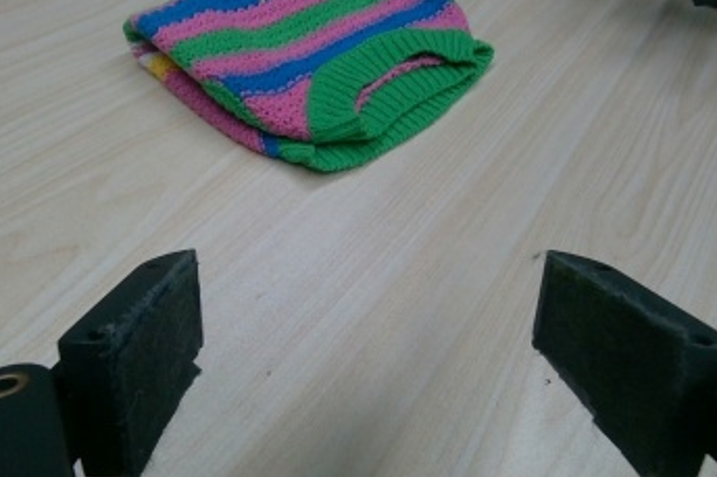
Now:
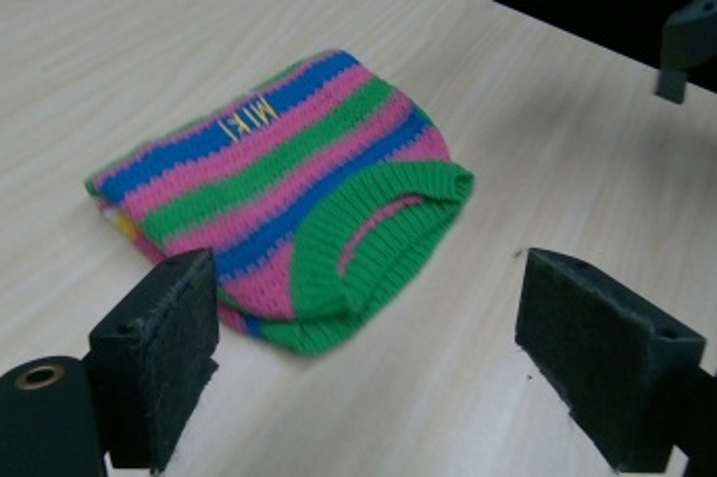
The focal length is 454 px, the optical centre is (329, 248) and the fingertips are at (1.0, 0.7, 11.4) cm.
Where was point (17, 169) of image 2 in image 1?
[65, 29]
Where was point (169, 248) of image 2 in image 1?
[195, 68]
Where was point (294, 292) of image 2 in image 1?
[310, 114]
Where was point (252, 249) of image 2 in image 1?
[272, 79]
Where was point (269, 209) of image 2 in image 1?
[291, 55]
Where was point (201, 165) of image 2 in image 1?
[229, 15]
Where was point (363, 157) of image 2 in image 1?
[384, 24]
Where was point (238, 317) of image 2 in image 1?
[257, 137]
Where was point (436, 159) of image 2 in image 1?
[456, 29]
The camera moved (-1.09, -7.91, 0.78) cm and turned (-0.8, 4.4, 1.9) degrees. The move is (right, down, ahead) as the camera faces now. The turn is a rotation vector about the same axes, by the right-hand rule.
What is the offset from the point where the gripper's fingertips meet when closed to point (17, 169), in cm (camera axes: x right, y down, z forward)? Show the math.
Match in image 1: (65, 29)
Lens distortion: small
With the camera's turn undone = (65, 29) rotated by (0.8, -4.4, -1.9) degrees = (6, 20)
Disparity in y = 20 − 169 = -149 px
Pixels from centre = 20 − 248 = -228 px
Depth = (focal length × move down − pixels from centre × move ahead) / disparity = (454 × (-7.91) − (-228) × 0.78) / (-149) = (-3591.14 − (-177.84)) / (-149) = -3413.3 / (-149) = 22.9 cm
Right of the camera ≈ -15.9 cm
Down from the camera ≈ -4.0 cm
Offset = (right, down, depth) − fingertips = (-15.9, -4.0, 22.9) − (1.0, 0.7, 11.4) = (-16.9, -4.7, 11.5) cm
Between the fingers? no
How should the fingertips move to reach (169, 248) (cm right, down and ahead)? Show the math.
Match in image 1: (195, 68)
Lens distortion: small
With the camera's turn undone = (195, 68) rotated by (0.8, -4.4, -1.9) degrees = (149, 61)
Disparity in y = 61 − 248 = -187 px
Pixels from centre = 61 − 248 = -187 px
Depth = (focal length × move down − pixels from centre × move ahead) / disparity = (454 × (-7.91) − (-187) × 0.78) / (-187) = (-3591.14 − (-145.86)) / (-187) = -3445.28 / (-187) = 18.4 cm
Right of the camera = (x − centre x) × depth / focal length = (169 − 329) × 18.4 / 454 = -6.5 cm
Down from the camera = (y − centre y) × depth / focal length = (248 − 248) × 18.4 / 454 = 0.0 cm
Offset = (right, down, depth) − fingertips = (-6.5, 0.0, 18.4) − (1.0, 0.7, 11.4) = (-7.5, -0.7, 7.0) cm
Between the fingers? no
